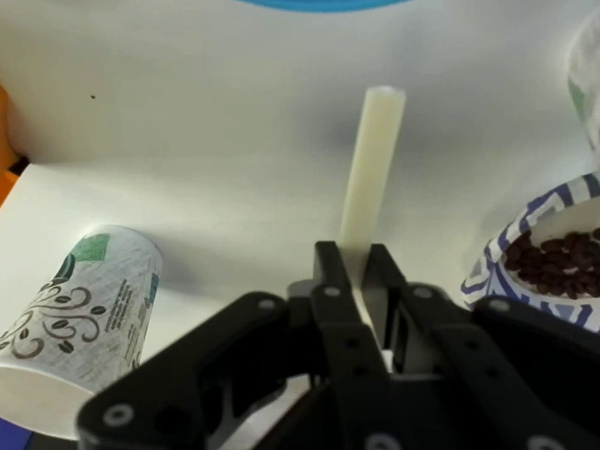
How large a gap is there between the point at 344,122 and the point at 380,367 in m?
0.168

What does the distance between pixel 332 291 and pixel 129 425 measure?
0.065 metres

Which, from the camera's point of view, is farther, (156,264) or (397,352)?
(156,264)

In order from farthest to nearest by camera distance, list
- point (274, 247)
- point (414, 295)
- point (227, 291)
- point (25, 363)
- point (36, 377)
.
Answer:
point (227, 291) → point (274, 247) → point (36, 377) → point (25, 363) → point (414, 295)

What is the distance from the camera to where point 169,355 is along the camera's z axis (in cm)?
9.8

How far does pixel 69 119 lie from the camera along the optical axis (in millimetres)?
251

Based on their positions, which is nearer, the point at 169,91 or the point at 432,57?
the point at 432,57

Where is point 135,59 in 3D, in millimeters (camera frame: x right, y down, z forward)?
(-82, -83, 223)

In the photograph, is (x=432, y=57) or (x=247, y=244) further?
(x=247, y=244)

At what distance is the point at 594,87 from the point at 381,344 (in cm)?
12.9

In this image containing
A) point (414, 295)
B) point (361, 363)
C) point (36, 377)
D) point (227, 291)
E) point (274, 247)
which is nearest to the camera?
point (361, 363)

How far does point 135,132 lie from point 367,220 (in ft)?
0.496

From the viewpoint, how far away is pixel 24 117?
0.251m

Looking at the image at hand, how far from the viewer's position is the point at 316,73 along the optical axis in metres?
0.222

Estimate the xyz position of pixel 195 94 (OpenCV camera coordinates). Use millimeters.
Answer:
(-54, -68, 234)

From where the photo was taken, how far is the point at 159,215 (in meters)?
0.295

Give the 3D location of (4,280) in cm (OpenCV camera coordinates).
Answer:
(-24.4, 4.6, 36.1)

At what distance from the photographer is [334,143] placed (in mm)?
248

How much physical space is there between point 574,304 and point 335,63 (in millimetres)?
217

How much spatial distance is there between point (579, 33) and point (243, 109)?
0.496 feet

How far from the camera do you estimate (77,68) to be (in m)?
0.229

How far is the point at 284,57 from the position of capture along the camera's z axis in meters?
0.218

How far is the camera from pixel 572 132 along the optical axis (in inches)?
9.20
